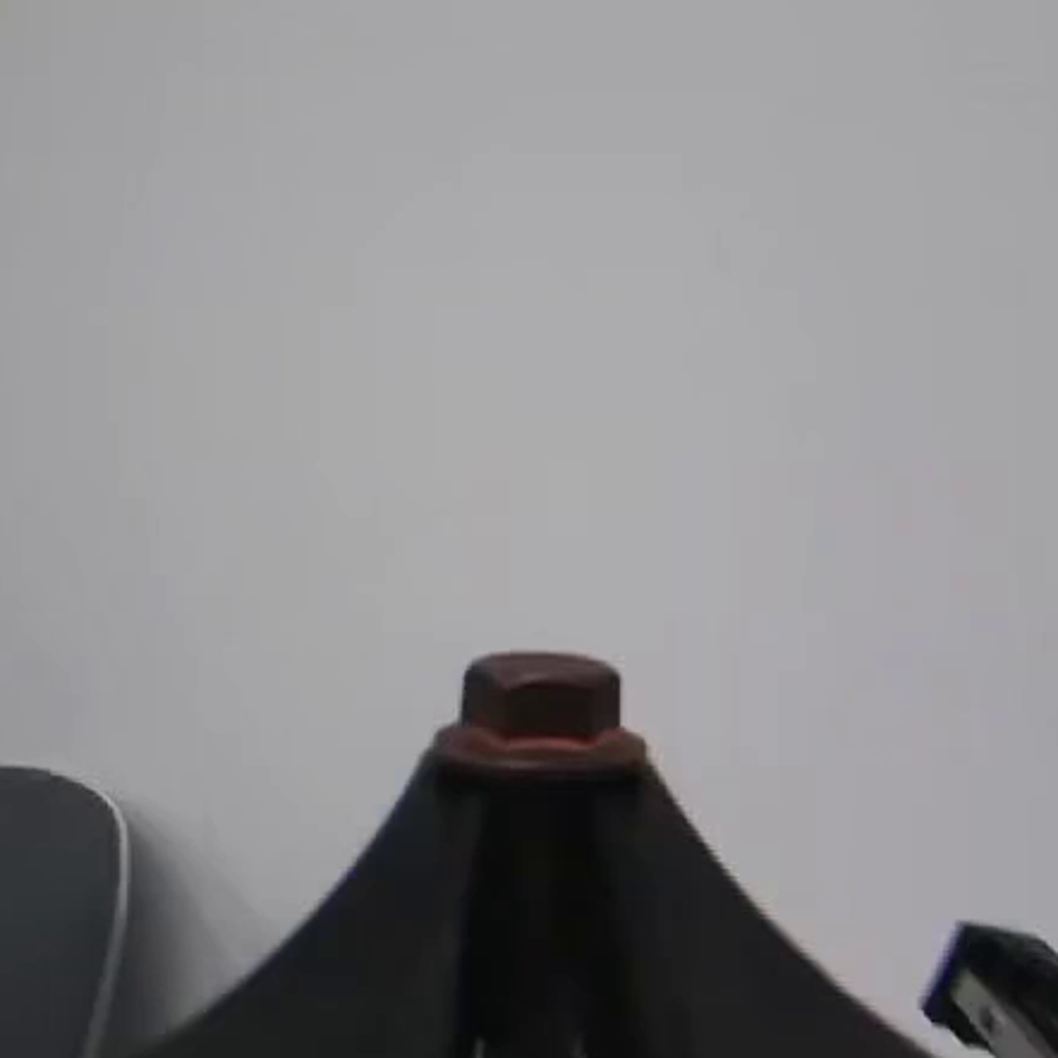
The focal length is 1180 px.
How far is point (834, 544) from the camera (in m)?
0.66
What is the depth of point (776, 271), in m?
0.65
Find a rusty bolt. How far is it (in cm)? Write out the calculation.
Location: (539, 700)
Edge pixels: (463, 695), (621, 695)
Size in the image = 621 - 463 = 158 px
Physical size ≈ 1.5 cm
Depth = focal length * physical size / size in the image = 1180 * 1.5 / 158 = 11.2 cm
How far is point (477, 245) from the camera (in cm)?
74.8
